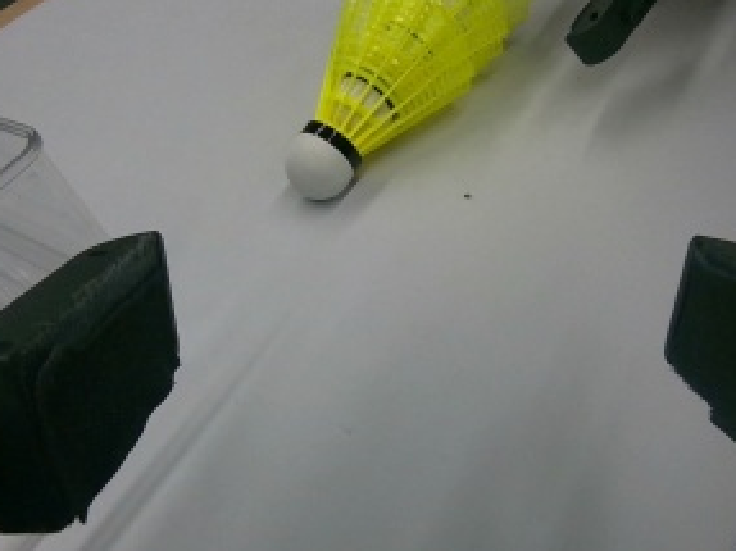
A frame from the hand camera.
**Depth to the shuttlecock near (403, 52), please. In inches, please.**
I'd say 8.6 in.

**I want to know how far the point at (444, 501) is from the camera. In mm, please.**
About 144 mm.

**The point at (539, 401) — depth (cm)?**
Depth: 15.7 cm.

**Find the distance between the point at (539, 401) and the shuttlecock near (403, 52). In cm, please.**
~14.2 cm

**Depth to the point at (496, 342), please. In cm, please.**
The depth is 17.2 cm.

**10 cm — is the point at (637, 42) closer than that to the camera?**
no

